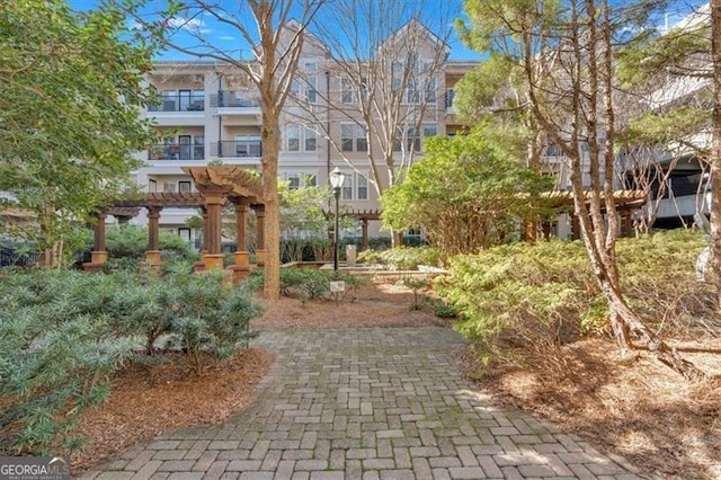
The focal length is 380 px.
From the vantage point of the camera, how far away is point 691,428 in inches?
111

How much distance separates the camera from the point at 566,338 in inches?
186

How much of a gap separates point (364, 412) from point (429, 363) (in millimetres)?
1556

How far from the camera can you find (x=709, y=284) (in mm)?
3338

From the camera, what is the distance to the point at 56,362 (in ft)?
6.54

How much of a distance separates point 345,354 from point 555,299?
2.82m

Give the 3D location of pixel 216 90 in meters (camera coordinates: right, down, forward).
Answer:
(-8.86, -9.20, 23.31)

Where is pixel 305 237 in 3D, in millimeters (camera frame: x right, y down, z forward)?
(-2588, -133, 17906)

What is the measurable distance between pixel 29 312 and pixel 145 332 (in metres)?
1.22

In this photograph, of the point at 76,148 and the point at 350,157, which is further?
the point at 350,157

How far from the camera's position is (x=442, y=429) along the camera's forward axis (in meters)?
3.08

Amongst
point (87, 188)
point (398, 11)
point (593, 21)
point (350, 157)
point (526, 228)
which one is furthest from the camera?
point (350, 157)

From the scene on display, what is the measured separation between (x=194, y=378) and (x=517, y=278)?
3.66 m

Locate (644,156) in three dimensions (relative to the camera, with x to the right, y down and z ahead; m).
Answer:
(11.76, -3.47, 15.63)

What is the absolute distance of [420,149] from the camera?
68.4 feet

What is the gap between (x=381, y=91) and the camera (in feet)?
51.4

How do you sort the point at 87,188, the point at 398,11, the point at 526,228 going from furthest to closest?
1. the point at 398,11
2. the point at 526,228
3. the point at 87,188

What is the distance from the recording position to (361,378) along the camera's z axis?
427 centimetres

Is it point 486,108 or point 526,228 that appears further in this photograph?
point 526,228

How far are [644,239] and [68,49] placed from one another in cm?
898

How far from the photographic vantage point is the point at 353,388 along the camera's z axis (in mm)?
3986

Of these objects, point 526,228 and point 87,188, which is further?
point 526,228

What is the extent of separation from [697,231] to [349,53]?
1122 cm
